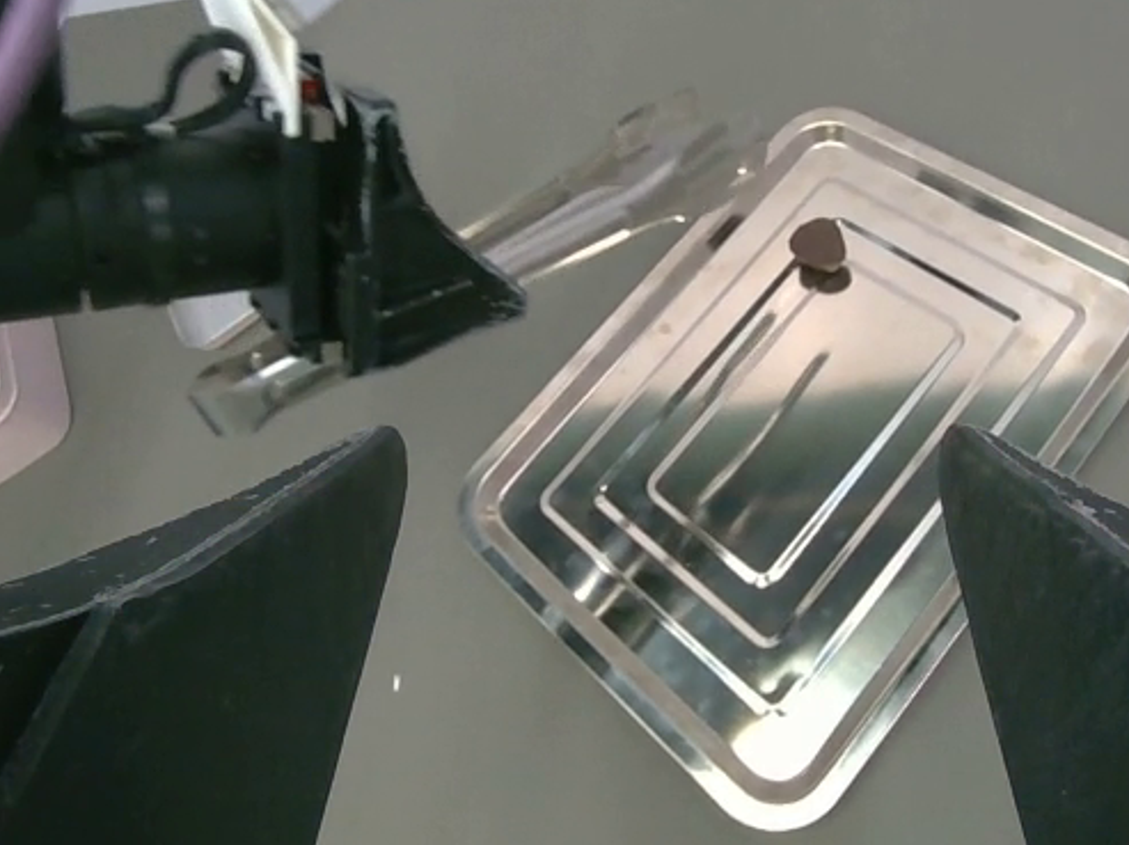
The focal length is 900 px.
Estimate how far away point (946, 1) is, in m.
0.604
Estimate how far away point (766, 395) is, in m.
0.499
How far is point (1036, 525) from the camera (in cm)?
11.0
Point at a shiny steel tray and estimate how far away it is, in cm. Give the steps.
Location: (708, 507)
Opposite edges: (613, 693), (992, 178)
Size in pixels = sqrt((992 - 613)^2 + (693 - 178)^2) = 639 px
Physical size: about 34.9 cm
Depth = focal length * physical size / size in pixels = 900 * 34.9 / 639 = 49.2 cm
